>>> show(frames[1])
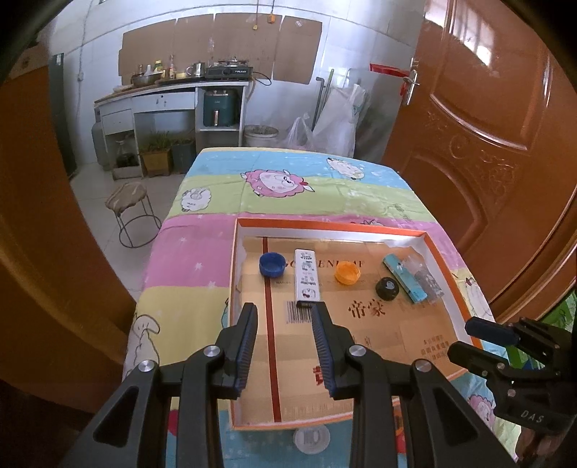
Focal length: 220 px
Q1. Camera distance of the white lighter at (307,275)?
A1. Roughly 0.243 meters

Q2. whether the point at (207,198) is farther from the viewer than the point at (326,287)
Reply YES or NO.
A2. YES

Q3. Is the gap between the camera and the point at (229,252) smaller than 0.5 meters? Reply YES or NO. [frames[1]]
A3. YES

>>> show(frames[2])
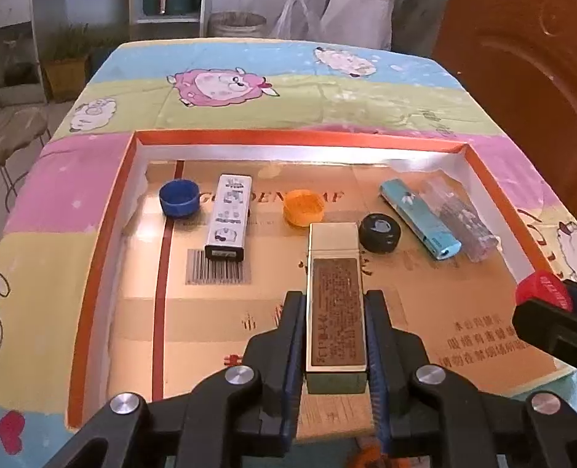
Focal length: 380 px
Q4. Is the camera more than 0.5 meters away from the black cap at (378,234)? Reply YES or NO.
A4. NO

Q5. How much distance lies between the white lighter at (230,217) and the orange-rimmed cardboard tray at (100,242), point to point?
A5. Roughly 0.087 meters

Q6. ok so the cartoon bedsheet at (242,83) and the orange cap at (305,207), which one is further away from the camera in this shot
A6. The cartoon bedsheet

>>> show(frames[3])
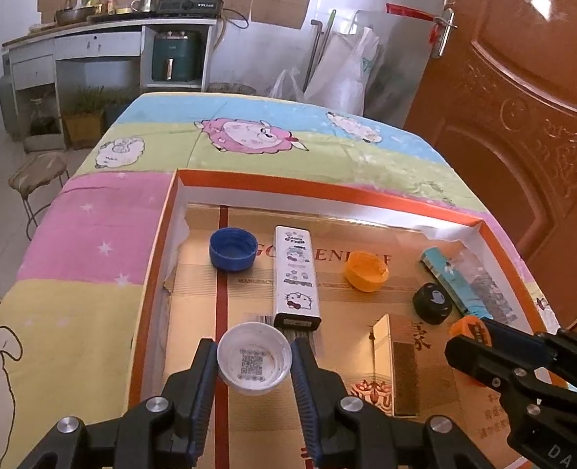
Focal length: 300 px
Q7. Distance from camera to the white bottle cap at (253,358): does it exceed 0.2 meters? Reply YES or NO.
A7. NO

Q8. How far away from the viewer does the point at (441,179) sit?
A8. Roughly 0.415 meters

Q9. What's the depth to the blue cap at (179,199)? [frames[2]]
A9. Roughly 0.260 meters

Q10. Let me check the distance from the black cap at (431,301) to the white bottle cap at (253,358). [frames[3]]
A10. Roughly 0.136 meters

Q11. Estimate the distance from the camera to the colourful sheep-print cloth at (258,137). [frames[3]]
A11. Roughly 0.348 meters

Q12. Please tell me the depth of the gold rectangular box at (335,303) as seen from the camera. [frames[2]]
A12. Roughly 0.113 meters

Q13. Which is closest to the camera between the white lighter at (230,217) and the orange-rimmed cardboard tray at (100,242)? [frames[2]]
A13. The orange-rimmed cardboard tray

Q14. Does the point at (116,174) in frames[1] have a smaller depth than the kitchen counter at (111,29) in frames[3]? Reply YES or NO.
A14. NO

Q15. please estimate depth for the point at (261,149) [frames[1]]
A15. Roughly 0.512 meters

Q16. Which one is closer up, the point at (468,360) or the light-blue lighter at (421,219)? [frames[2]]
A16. The point at (468,360)

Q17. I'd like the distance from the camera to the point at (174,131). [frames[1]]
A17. Roughly 1.477 meters

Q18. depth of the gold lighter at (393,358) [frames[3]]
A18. Roughly 0.141 meters

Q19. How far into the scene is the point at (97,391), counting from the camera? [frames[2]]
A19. Roughly 0.171 meters

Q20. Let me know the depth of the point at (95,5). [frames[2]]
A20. Roughly 1.447 meters

